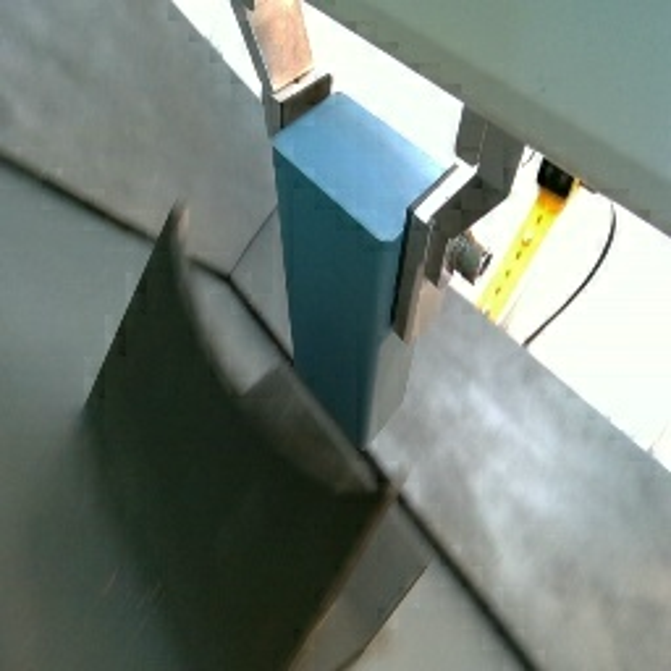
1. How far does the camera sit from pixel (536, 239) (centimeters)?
48.5 centimeters, roughly.
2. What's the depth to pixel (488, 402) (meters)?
The camera is 0.376 meters from pixel (488, 402).
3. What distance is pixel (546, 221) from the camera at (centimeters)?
Its depth is about 48.0 centimeters.
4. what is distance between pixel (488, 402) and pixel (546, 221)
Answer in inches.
approx 8.3 inches
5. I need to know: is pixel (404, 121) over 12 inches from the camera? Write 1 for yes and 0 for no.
1
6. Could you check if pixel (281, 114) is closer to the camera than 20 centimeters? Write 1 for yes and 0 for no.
1
